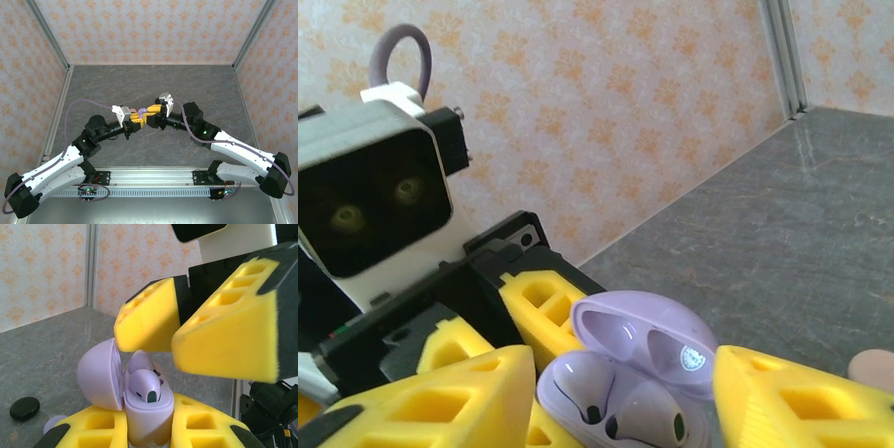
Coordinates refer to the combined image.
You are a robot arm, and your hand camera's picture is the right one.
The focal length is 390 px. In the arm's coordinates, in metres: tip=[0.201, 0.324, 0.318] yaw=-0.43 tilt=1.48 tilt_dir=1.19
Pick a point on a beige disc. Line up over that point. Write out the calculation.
Beige disc: at (882, 371)
Spot straight below the gripper: (642, 386)
Gap right in the picture ≈ 0.116 m
Gap up in the picture ≈ 0.152 m
Picture right, in the arm's axes = (cos(yaw), sin(yaw)) = (cos(-0.43), sin(-0.43)) = (0.909, -0.417)
Picture up, in the arm's axes = (-sin(yaw), cos(yaw)) = (0.417, 0.909)
Move = gap right × picture right + gap up × picture up = 0.116 × (0.909, -0.417) + 0.152 × (0.417, 0.909) = (0.169, 0.090) m
Target = tip + move = (0.201, 0.324) + (0.169, 0.090) = (0.370, 0.414) m
Distance to move = √(0.169² + 0.090²) = 0.191 m
Lined up already (within 0.02 m)? 0.191 ≥ 0.02, so no
